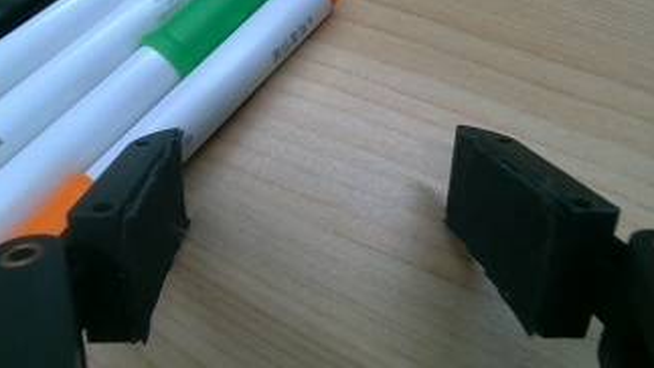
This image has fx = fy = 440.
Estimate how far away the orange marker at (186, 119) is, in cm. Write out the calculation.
True size ≈ 1.5 cm
Endpoints: (166, 96), (205, 140)
Apparent size = √((205 - 166)² + (140 - 96)²) = 59 px
Depth = focal length × true size / apparent size = 440 × 1.5 / 59 = 11.2 cm
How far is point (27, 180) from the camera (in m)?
0.09
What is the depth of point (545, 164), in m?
0.07
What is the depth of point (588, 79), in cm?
12.7
